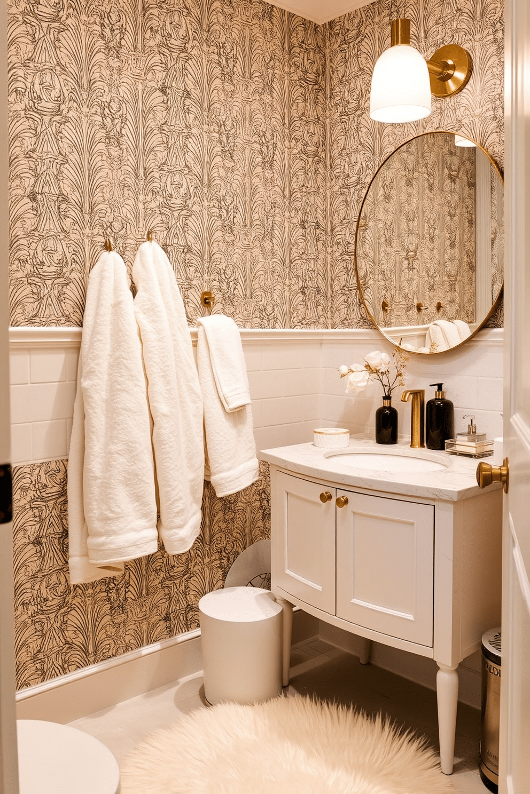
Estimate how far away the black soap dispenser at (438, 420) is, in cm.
213.7
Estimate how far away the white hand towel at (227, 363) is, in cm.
218.0
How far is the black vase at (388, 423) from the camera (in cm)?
228.3
